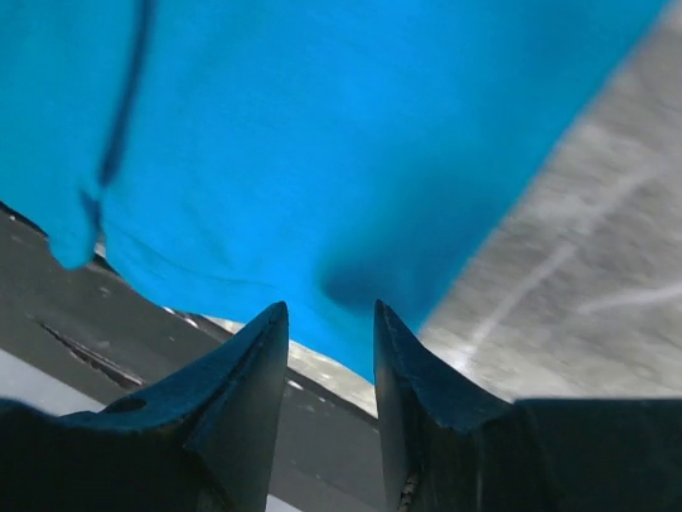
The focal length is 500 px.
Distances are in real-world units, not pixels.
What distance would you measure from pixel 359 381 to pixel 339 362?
22 millimetres

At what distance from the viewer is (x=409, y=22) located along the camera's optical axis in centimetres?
10.6

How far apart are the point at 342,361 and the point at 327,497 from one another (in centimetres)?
13.3

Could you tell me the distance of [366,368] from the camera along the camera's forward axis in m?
0.182

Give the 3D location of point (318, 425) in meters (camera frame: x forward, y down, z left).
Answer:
(0.232, 0.079, 0.011)

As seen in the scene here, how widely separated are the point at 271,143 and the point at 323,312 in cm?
6.1

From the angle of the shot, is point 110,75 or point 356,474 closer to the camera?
point 110,75

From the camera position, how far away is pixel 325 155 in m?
0.132

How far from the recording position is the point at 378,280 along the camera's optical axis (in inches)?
6.06

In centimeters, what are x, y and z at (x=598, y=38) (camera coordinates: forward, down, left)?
(9.8, -4.4, -5.2)

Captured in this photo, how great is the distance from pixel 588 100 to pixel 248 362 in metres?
0.091

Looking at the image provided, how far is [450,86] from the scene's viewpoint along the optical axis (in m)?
0.113

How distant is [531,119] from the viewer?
0.368 ft

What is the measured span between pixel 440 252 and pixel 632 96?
6.1 cm

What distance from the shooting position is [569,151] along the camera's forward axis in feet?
0.381

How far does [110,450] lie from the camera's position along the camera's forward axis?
4.6 centimetres

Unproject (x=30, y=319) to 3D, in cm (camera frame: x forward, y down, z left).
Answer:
(24.7, 3.2, 15.5)

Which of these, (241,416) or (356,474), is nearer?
(241,416)

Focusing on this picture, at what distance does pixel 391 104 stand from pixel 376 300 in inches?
2.55

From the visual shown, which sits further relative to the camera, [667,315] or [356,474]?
[356,474]

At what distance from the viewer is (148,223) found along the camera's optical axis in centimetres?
16.7

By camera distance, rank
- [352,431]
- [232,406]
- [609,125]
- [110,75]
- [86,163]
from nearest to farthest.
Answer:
[232,406] < [609,125] < [110,75] < [86,163] < [352,431]

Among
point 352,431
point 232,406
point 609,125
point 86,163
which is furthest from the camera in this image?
point 352,431
